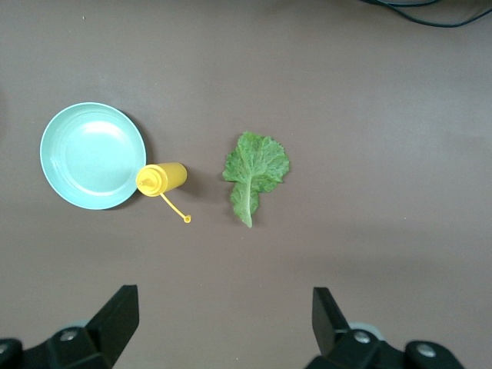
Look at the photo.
If I want to set a napkin beside the leaf on the side away from the yellow squeeze bottle at (156, 178), which side of the leaf is that in the image, left or right? Answer: right
Looking from the camera, on which side of the yellow squeeze bottle at (156, 178) would you fail to find the leaf, left or right? Answer: left
